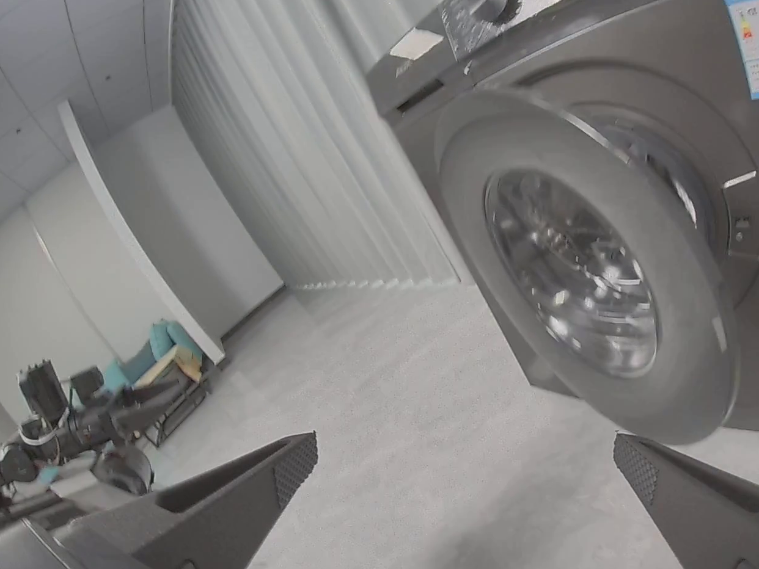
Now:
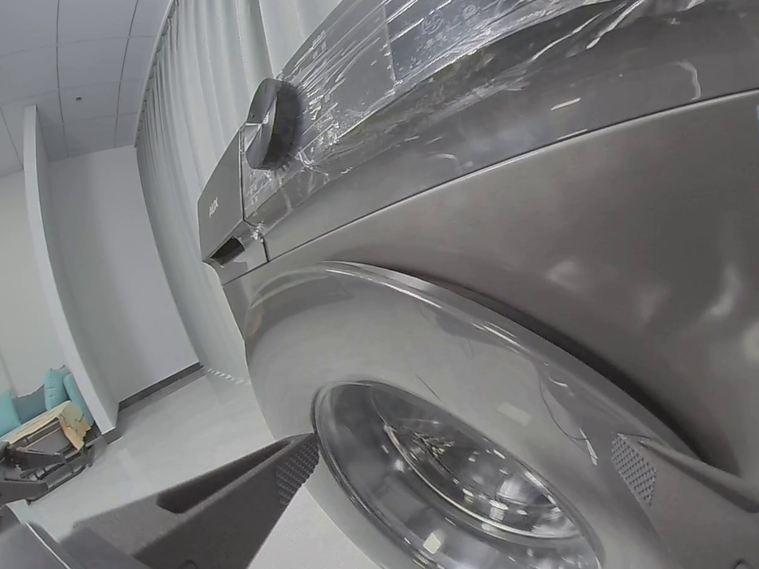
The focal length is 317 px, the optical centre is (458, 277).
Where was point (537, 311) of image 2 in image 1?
[659, 69]
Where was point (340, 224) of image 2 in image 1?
[549, 46]
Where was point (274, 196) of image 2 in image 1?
[493, 39]
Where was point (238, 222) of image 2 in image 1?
[447, 65]
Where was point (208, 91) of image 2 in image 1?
[255, 21]
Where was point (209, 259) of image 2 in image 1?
[389, 113]
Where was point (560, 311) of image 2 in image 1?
[669, 67]
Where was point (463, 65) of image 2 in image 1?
out of view
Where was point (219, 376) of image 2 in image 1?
[306, 290]
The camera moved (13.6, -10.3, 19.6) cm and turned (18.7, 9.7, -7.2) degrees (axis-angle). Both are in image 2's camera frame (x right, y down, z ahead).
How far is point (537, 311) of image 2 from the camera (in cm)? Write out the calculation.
Same point in image 1: (659, 69)
Lens distortion: too large to triangulate
Depth ≈ 13.1 cm
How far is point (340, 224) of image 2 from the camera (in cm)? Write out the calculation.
Same point in image 1: (549, 46)
Lens distortion: too large to triangulate
Depth ≈ 17.5 cm
